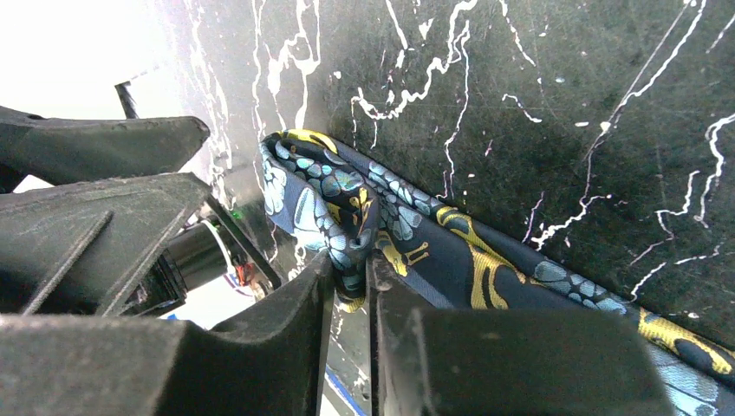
How far forward until the jaws are level with the fabric at (341, 203)? A rough figure will do.
Answer: 2 cm
Within 2 cm, is the end effector aimed at the fabric at (341, 203)?
(A) No
(B) Yes
Answer: B
